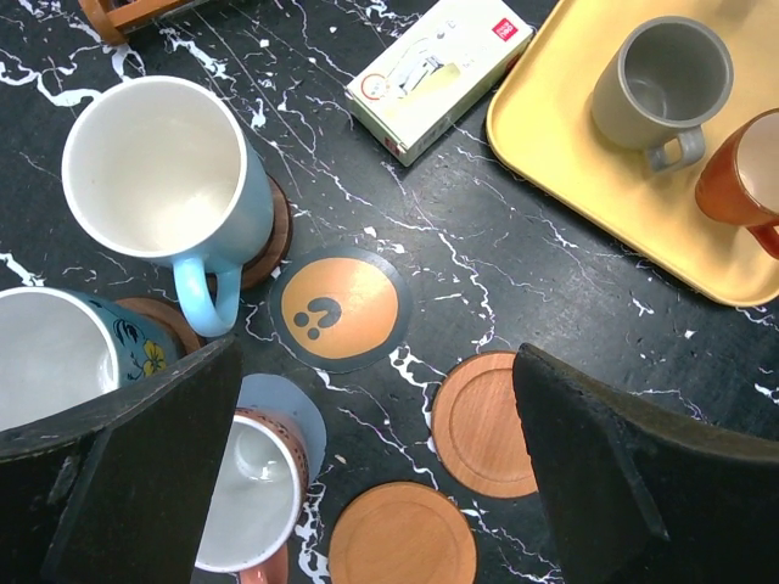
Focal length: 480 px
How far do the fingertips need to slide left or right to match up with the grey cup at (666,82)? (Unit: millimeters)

184 right

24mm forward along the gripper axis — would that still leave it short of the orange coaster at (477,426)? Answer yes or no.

yes

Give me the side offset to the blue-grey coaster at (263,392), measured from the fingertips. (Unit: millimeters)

73 left

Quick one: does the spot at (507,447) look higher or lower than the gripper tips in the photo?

lower

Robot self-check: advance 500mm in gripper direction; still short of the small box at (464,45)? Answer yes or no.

no

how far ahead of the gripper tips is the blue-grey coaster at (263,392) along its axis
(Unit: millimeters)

66

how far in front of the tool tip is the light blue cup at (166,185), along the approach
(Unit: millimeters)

142

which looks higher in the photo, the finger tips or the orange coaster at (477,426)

the finger tips

